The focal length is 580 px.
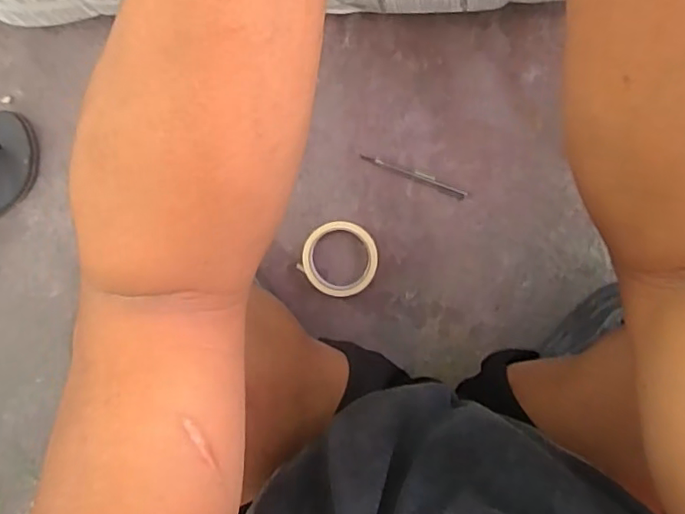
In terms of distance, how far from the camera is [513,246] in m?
0.75

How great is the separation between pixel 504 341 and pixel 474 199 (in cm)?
19.5

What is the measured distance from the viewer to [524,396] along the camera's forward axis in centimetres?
49.9

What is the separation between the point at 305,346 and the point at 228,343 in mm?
202

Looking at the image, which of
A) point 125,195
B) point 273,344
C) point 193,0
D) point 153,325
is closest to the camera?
point 193,0

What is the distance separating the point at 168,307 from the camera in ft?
0.84

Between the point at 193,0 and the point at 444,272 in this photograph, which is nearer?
the point at 193,0

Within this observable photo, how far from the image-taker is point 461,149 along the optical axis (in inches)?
28.95

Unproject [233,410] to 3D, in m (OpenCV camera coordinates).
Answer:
(-0.050, 0.070, 0.265)

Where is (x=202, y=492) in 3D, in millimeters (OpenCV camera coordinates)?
(-56, 95, 232)

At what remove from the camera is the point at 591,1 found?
0.21m

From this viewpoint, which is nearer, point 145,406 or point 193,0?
point 193,0

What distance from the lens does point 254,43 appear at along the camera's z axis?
7.34 inches

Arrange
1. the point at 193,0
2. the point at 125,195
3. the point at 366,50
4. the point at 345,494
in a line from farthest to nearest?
the point at 366,50, the point at 345,494, the point at 125,195, the point at 193,0

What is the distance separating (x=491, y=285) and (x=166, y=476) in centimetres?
59.8

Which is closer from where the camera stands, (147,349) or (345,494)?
(147,349)

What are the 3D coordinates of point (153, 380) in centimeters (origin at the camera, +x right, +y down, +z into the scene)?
(-7.7, 5.0, 23.5)

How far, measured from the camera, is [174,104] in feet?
0.65

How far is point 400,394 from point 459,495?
11.5 centimetres

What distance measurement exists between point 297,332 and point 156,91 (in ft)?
0.96

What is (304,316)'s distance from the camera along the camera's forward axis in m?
0.79

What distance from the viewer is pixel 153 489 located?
0.722 ft

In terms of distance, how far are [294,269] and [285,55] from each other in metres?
0.58
